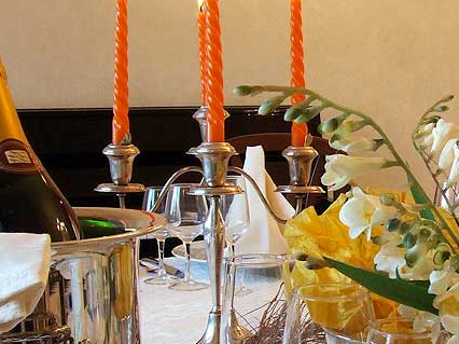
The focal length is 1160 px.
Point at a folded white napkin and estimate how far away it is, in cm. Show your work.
Position in the image: (259, 215)
Edge pixels: (256, 146), (265, 252)
Size in the image = sqrt((265 - 256)^2 + (252 - 146)^2) = 106 px
Actual size ≈ 16.1 cm
Distance = focal length * actual size / size in the image = 1160 * 16.1 / 106 = 176.2 cm
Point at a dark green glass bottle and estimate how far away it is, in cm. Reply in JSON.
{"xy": [7, 159], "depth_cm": 112.9}
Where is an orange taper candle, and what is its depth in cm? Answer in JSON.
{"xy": [214, 51], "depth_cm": 117.4}
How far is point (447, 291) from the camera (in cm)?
93.8
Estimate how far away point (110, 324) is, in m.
0.990
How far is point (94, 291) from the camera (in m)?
0.972
